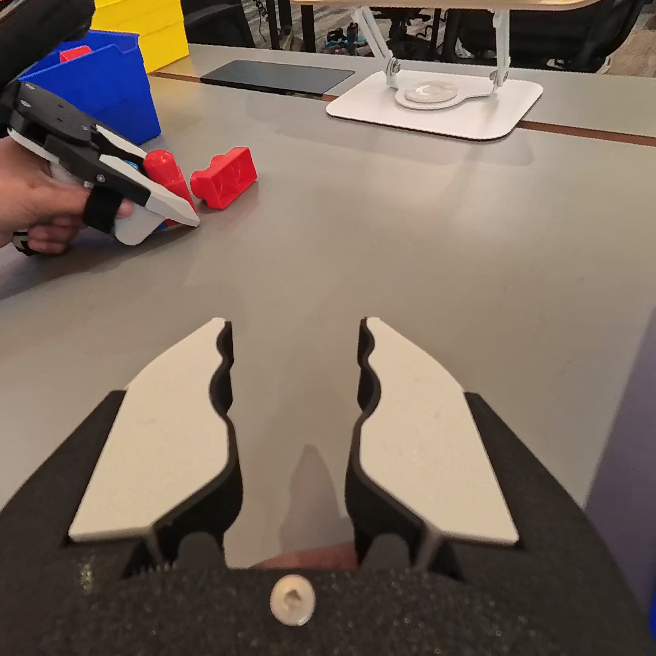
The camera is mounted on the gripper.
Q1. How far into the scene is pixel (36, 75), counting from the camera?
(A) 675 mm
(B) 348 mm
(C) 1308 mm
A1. B

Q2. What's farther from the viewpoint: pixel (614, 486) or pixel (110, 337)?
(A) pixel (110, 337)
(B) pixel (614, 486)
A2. A

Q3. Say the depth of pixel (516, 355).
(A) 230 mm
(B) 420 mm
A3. A

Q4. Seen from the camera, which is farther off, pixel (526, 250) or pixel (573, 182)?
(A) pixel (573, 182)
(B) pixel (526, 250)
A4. A

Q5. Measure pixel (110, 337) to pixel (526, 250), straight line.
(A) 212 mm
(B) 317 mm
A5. B

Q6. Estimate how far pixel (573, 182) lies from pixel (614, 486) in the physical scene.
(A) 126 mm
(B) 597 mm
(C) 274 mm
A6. C

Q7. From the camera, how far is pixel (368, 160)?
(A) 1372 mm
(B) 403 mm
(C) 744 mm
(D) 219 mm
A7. B

